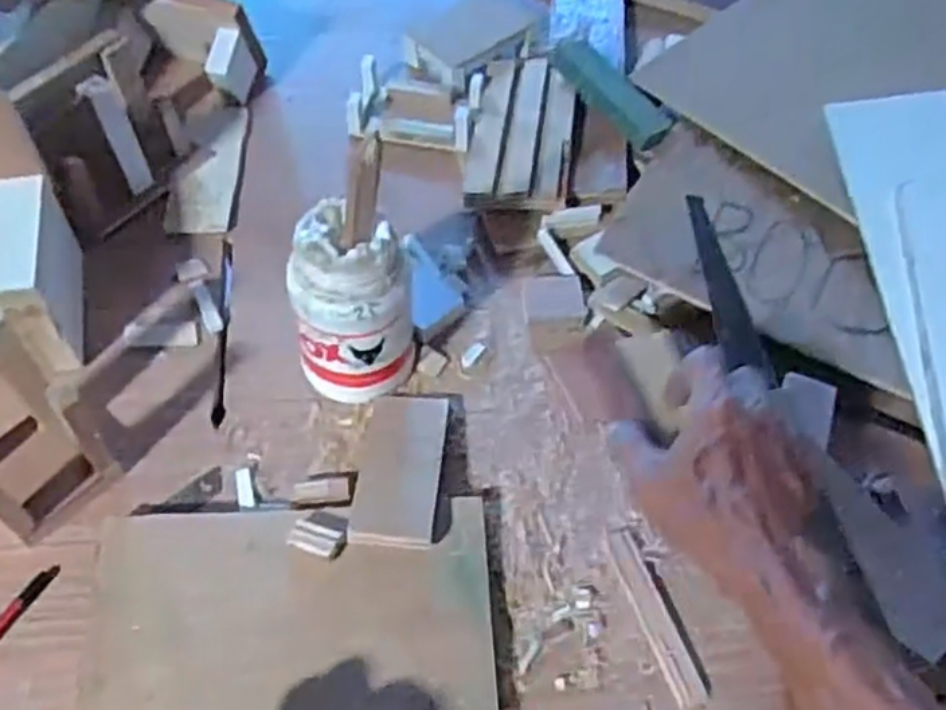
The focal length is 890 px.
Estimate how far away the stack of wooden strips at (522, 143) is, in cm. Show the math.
Opposite edges: (526, 58), (526, 209)
Real size across the view ≈ 12.9 cm
Size in the image = 209 − 58 = 151 px
Depth = focal length × real size ÷ size in the image = 890 × 12.9 ÷ 151 = 76.0 cm
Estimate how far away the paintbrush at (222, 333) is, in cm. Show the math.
Opposite edges: (228, 240), (217, 429)
Real size across the view ≈ 14.0 cm
Size in the image = √((228 − 217)² + (429 − 240)²) = 189 px
Depth = focal length × real size ÷ size in the image = 890 × 14.0 ÷ 189 = 65.9 cm
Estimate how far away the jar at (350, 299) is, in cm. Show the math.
Opposite edges: (340, 198), (357, 403)
Real size across the view ≈ 13.5 cm
Size in the image = √((357 − 340)² + (403 − 198)²) = 206 px
Depth = focal length × real size ÷ size in the image = 890 × 13.5 ÷ 206 = 58.3 cm
